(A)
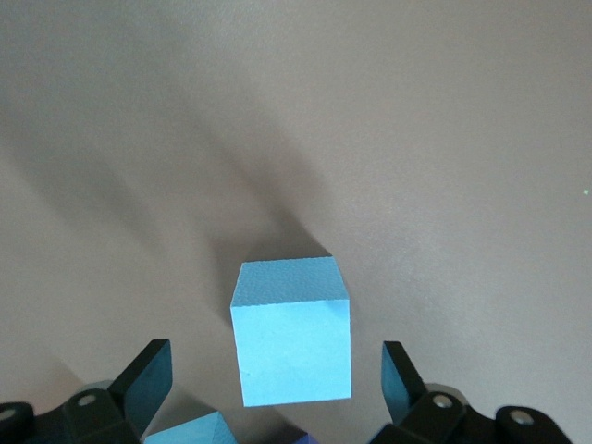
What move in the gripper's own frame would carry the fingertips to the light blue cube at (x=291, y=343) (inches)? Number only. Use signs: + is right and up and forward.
[0.3, 0.0, 0.8]
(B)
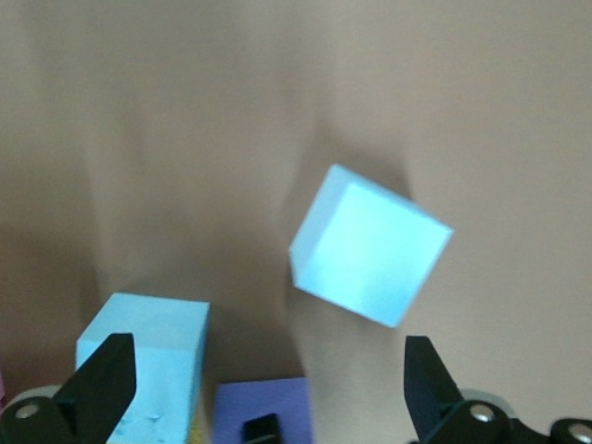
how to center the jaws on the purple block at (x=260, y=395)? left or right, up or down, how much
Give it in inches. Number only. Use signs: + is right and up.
[-0.6, -3.2]
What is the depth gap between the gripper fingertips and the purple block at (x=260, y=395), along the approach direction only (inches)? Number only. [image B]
4.8
